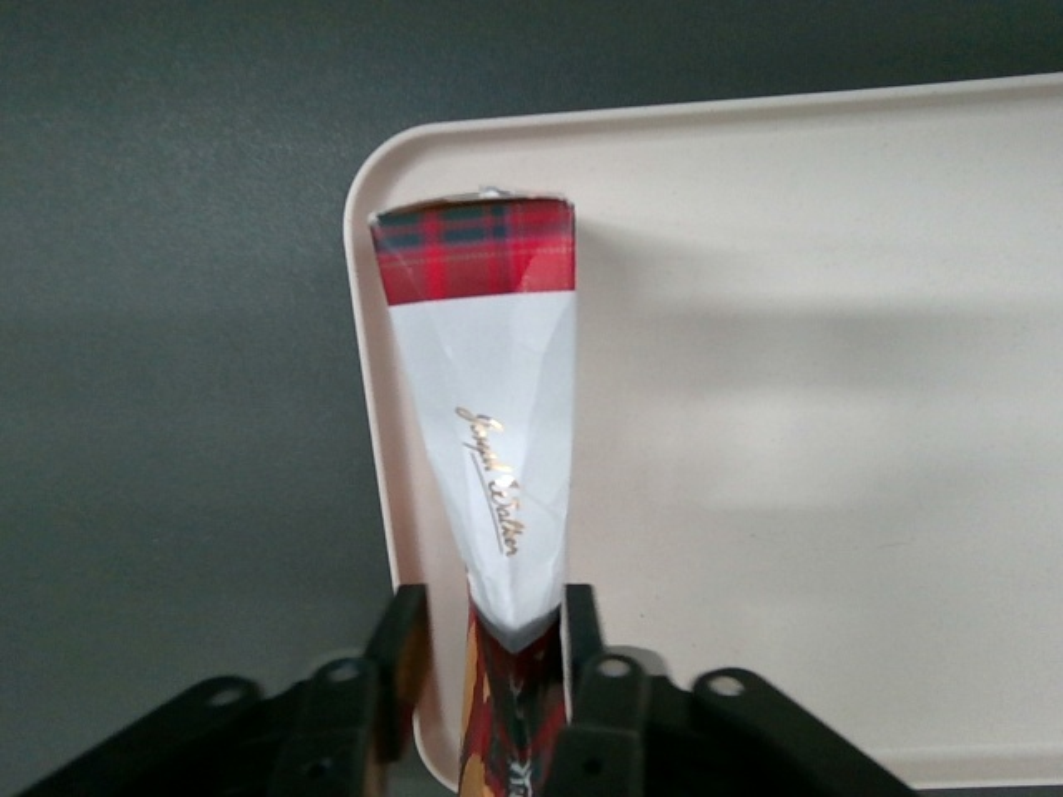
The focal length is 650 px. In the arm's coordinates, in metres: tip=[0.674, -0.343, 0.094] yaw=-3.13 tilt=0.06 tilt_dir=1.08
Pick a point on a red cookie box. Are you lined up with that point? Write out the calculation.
Red cookie box: at (482, 399)
Going straight down, the gripper lands at: (488, 613)
Error right in the picture ≈ 0.003 m
Error up in the picture ≈ 0.060 m
Picture right, in the arm's axes = (cos(yaw), sin(yaw)) = (cos(-3.13), sin(-3.13)) = (-1.000, -0.012)
Picture up, in the arm's axes = (-sin(yaw), cos(yaw)) = (0.012, -1.000)
Move = error right · picture right + error up · picture up = 0.003 · (-1.000, -0.012) + 0.060 · (0.012, -1.000) = (-0.002, -0.060) m
Goal = tip + move = (0.674, -0.343) + (-0.002, -0.060) = (0.672, -0.403) m
Length of the move = √((-0.002)² + (-0.060)²) = 0.060 m
Lined up (within 0.02 m)? 0.060 ≥ 0.02, so no
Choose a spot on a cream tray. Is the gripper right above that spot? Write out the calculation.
Cream tray: at (798, 332)
Going straight down, the gripper lands at: (488, 613)
Error right in the picture ≈ 0.104 m
Error up in the picture ≈ 0.062 m
Picture right, in the arm's axes = (cos(yaw), sin(yaw)) = (cos(-3.13), sin(-3.13)) = (-1.000, -0.012)
Picture up, in the arm's axes = (-sin(yaw), cos(yaw)) = (0.012, -1.000)
Move = error right · picture right + error up · picture up = 0.104 · (-1.000, -0.012) + 0.062 · (0.012, -1.000) = (-0.103, -0.063) m
Goal = tip + move = (0.674, -0.343) + (-0.103, -0.063) = (0.571, -0.406) m
Length of the move = √((-0.103)² + (-0.063)²) = 0.121 m
Lined up (within 0.02 m)? 0.121 ≥ 0.02, so no
